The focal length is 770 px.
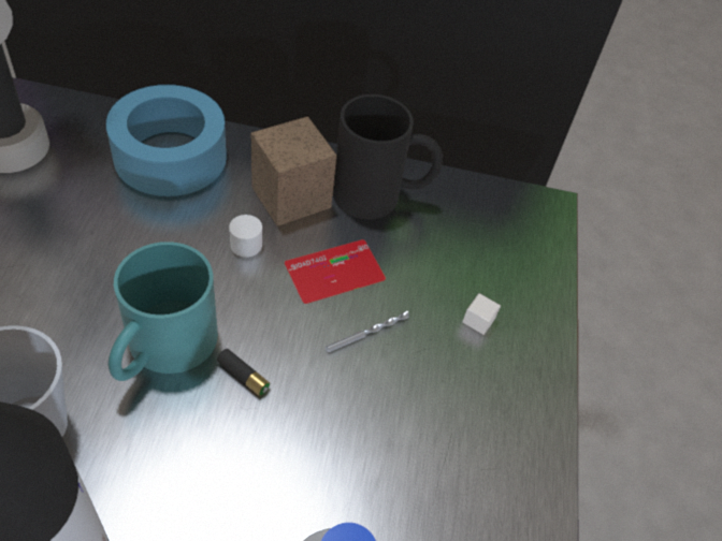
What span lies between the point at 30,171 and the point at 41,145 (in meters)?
0.028

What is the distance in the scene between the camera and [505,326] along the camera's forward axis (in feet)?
2.393

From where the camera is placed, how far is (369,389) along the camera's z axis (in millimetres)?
674

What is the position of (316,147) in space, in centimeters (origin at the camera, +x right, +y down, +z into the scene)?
(-4.3, -11.8, 74.3)

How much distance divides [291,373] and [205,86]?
55.3 cm

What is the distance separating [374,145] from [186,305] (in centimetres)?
22.5

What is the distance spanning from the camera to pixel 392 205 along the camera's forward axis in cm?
79.8

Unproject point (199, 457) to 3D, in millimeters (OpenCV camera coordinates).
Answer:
(-129, 150, 621)

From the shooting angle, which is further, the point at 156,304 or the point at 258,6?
the point at 258,6

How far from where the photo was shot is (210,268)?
633 mm

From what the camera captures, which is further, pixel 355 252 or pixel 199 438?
pixel 355 252

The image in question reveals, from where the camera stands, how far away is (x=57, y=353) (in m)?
0.571

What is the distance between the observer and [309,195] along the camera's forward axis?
76.7cm

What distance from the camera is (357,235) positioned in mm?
781

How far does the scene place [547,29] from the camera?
0.914 metres

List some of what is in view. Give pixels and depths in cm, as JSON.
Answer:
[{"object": "cube", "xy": [481, 313], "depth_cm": 70.7}, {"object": "battery", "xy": [243, 371], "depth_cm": 65.7}, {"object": "mug", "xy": [164, 292], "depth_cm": 69.3}]

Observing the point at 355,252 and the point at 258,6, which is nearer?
the point at 355,252

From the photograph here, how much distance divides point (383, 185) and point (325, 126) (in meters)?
0.366
